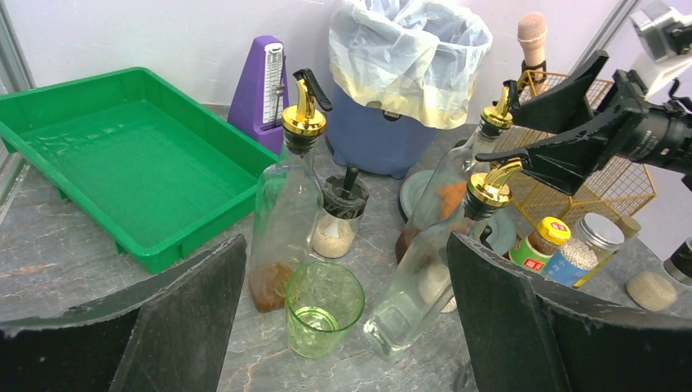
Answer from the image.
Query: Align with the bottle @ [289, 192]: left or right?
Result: left
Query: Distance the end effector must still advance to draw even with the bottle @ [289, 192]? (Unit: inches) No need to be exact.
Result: around 5 inches
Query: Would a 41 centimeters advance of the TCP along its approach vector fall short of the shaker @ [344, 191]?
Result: nope
